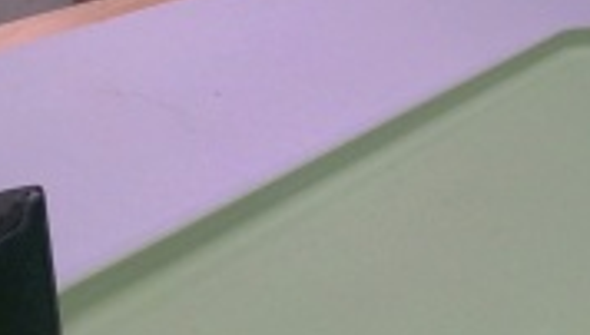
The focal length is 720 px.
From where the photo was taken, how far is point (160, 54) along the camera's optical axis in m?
0.418

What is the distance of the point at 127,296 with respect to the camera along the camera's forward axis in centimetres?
24.1

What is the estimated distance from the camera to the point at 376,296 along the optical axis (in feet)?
0.790

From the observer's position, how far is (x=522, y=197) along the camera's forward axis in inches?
11.44

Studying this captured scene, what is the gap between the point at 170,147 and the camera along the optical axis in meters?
0.328

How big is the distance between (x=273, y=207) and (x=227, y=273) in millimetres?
40

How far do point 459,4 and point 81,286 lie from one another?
35.1 centimetres

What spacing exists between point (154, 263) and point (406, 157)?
124mm

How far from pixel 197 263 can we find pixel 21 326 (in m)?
0.172

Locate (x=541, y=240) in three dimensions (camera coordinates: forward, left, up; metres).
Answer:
(0.266, -0.093, -0.027)

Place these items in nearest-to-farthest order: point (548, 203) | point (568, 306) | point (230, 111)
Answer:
point (568, 306) → point (548, 203) → point (230, 111)

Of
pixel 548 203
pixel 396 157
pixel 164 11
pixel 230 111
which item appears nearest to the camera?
pixel 548 203

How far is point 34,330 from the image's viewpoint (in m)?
0.088

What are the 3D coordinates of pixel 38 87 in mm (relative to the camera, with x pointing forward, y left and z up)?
(381, 134, 42)

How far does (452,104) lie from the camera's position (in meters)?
0.355

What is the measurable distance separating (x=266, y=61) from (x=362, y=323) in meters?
0.213

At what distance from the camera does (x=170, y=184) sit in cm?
30.4

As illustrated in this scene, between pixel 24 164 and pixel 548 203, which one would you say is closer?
pixel 548 203

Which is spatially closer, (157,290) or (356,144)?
(157,290)

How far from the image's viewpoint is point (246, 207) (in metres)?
0.273

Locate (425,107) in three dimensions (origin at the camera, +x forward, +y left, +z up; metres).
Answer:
(0.341, -0.062, 0.028)

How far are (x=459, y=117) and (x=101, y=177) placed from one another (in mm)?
169

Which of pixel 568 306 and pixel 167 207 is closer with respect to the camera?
pixel 568 306
